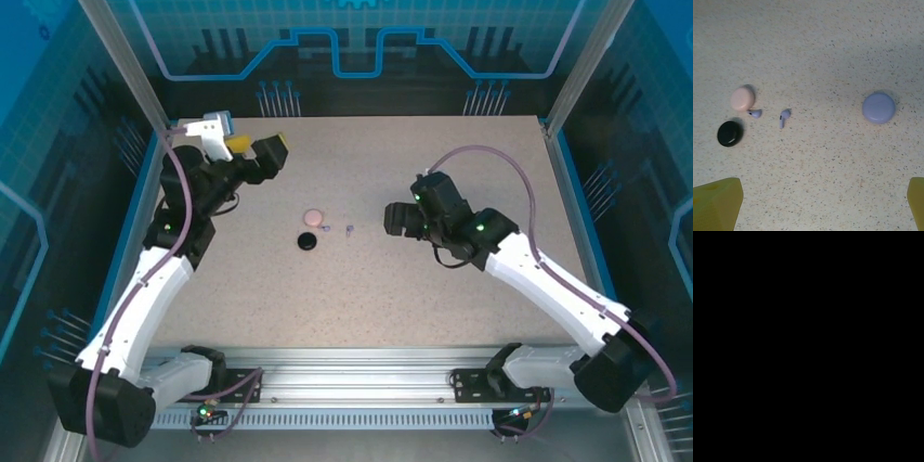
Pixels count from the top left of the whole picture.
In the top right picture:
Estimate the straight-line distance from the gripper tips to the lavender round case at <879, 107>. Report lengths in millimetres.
211 millimetres

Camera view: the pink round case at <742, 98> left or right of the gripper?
left

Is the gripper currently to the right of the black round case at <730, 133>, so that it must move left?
yes

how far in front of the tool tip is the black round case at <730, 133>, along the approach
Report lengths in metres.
0.224 metres

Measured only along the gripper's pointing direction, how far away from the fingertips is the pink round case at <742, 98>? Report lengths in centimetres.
26.7 centimetres

